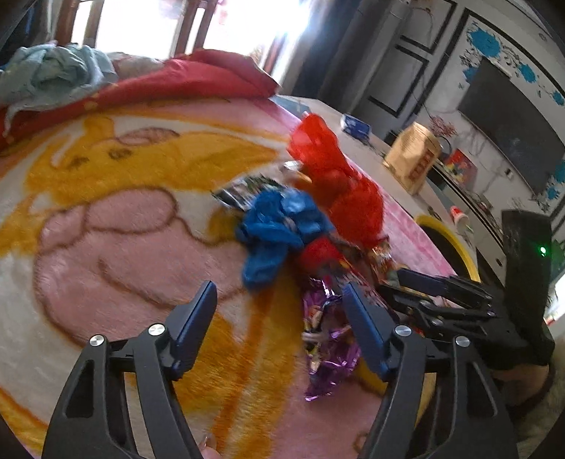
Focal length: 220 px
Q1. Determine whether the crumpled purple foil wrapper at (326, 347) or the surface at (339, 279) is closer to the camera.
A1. The crumpled purple foil wrapper at (326, 347)

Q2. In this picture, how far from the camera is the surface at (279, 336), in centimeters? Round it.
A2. 14 cm

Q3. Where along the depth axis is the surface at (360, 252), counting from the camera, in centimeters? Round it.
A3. 20 cm

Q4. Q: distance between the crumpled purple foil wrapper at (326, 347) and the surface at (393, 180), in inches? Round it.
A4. 33 in

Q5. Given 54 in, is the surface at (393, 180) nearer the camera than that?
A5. Yep

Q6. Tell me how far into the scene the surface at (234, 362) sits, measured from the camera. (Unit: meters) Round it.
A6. 0.11 m

